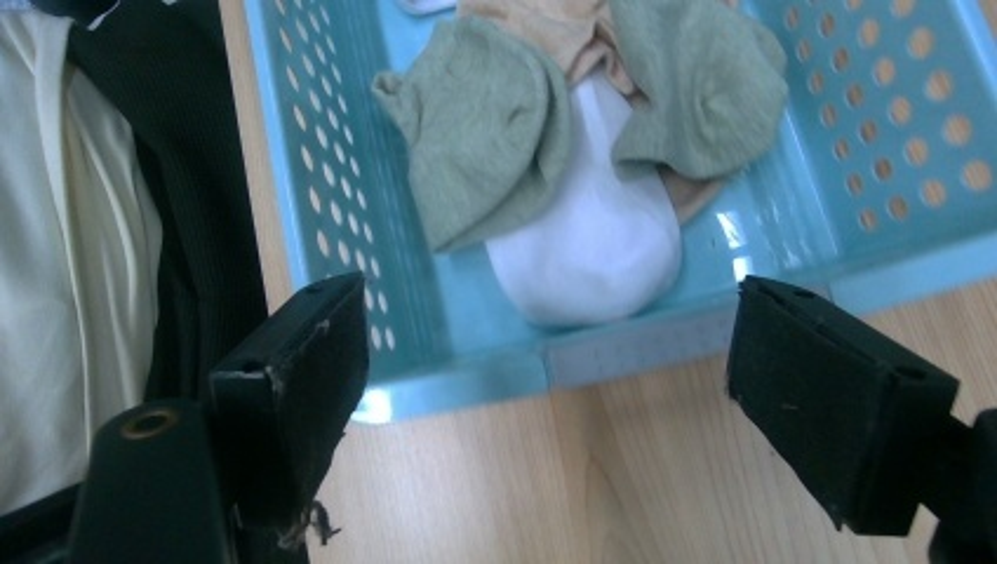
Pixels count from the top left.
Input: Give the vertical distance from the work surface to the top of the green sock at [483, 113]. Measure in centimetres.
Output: 5.2 cm
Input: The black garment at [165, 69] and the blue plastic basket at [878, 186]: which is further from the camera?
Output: the black garment
